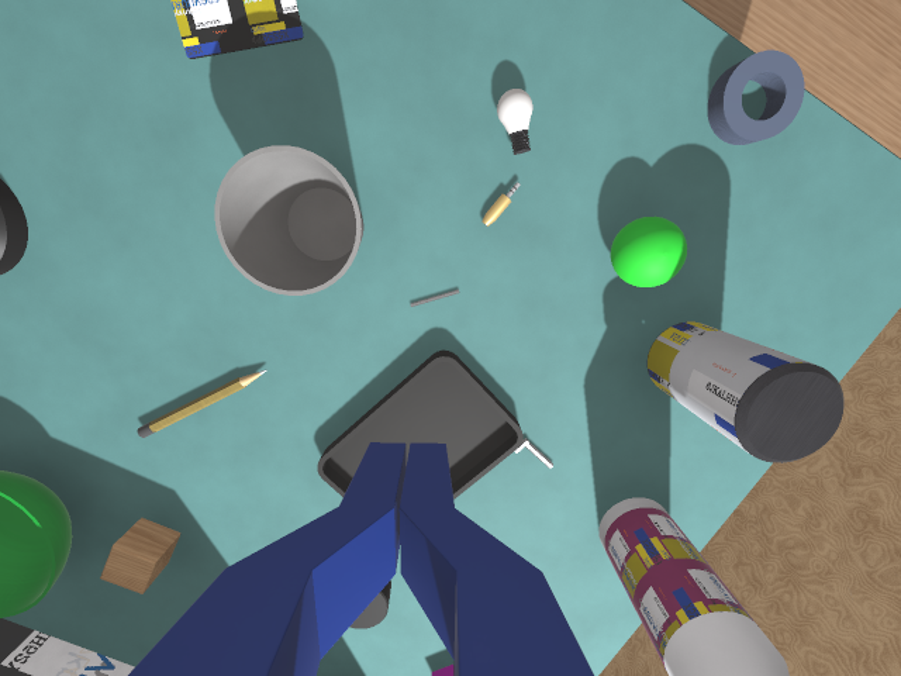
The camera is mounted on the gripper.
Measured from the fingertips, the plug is 257 mm away.
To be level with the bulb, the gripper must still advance 231 mm.
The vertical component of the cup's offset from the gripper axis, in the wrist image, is 62 mm up.
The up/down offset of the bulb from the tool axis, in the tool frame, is 133 mm up.
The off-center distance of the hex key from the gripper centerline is 90 mm to the right.
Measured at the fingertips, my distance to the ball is 256 mm.
